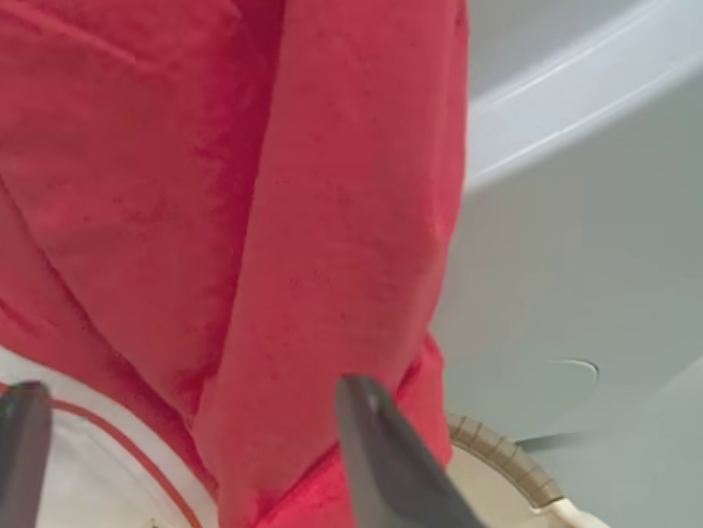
the spot at (x=167, y=246) camera depth (cm): 14.9
the spot at (x=2, y=133) depth (from camera) (cm): 12.4
greater camera distance (the spot at (x=601, y=473), the spot at (x=155, y=171)): spot at (x=601, y=473)
the spot at (x=104, y=298) depth from viewpoint (cm): 15.5
the spot at (x=391, y=174) distance from lens (cm): 13.0
the spot at (x=2, y=133) distance from the spot at (x=104, y=298) (cm): 4.5
